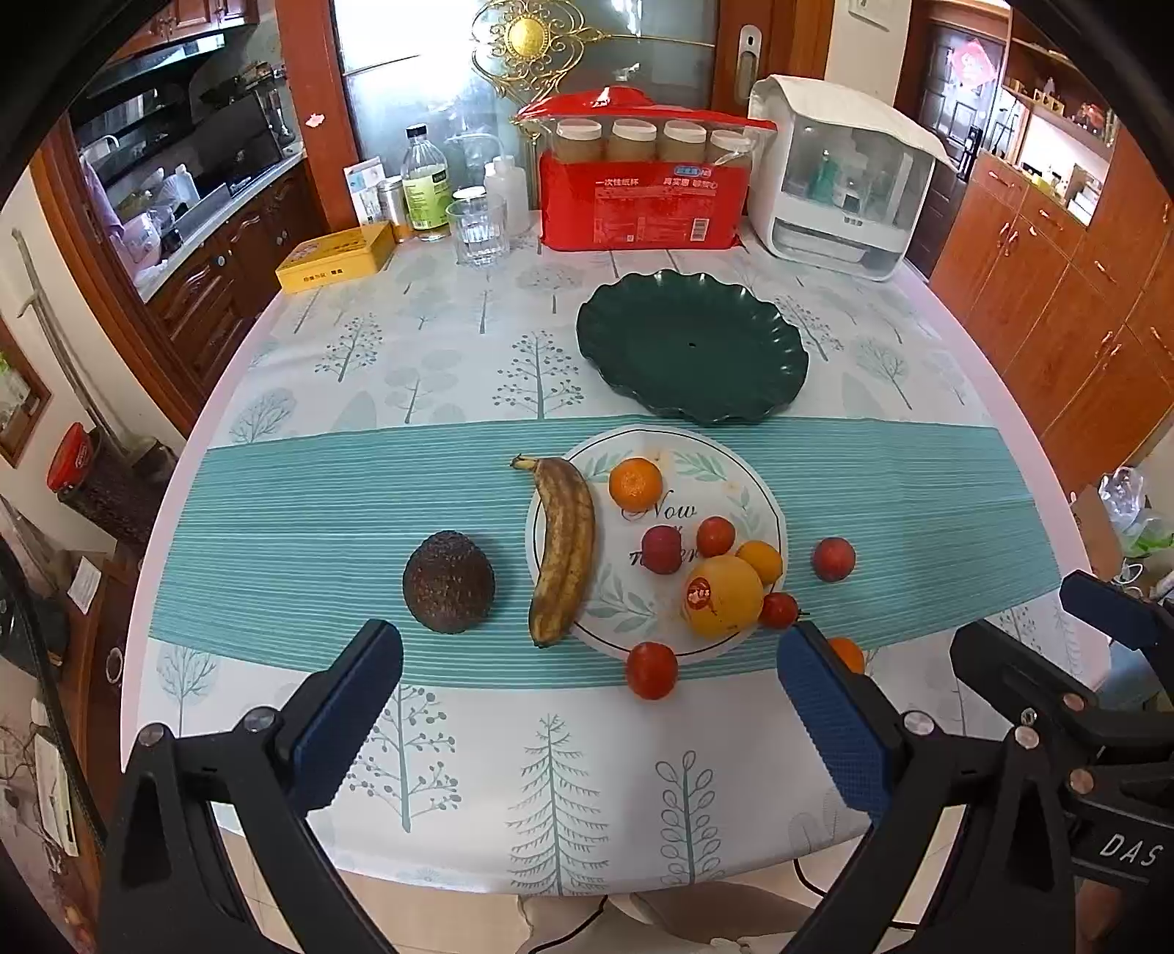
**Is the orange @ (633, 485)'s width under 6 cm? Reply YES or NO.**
YES

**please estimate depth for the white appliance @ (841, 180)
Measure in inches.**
17.7 in from the camera.

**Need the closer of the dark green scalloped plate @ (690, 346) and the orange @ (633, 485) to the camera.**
The orange sits closer.

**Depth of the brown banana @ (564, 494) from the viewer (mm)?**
Approximately 319 mm.

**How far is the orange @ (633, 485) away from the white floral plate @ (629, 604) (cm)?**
approx 8.5 cm

